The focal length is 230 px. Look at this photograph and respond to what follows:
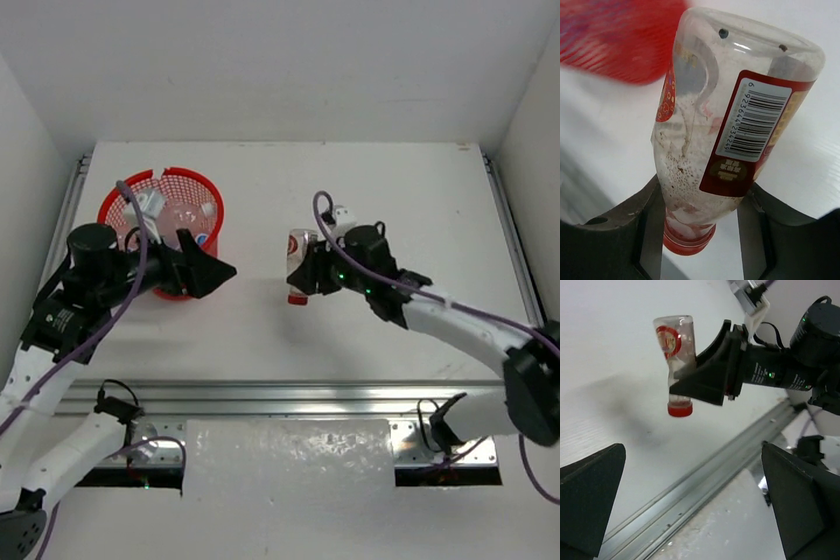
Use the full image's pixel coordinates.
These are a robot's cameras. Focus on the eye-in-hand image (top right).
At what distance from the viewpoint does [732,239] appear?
0.281 meters

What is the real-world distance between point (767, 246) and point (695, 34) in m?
0.074

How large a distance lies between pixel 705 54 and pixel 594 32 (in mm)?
211

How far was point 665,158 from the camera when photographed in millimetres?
111

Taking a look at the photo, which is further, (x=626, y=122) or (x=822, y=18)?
(x=626, y=122)

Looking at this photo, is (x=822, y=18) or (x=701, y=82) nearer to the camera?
(x=701, y=82)

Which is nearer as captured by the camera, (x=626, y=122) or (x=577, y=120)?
(x=626, y=122)

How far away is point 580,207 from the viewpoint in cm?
41.8

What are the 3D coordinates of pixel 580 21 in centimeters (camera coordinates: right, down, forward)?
(-11.6, -11.6, 22.4)

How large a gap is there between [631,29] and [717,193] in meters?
0.237

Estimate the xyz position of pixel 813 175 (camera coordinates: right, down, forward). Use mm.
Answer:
(124, 39, 248)

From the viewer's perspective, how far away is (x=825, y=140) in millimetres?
247

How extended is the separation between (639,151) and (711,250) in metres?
0.185

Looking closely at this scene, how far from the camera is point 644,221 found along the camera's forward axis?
0.283 feet

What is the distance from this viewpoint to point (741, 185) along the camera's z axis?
0.108m

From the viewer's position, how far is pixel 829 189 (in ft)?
0.784

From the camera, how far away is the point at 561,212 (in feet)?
1.443
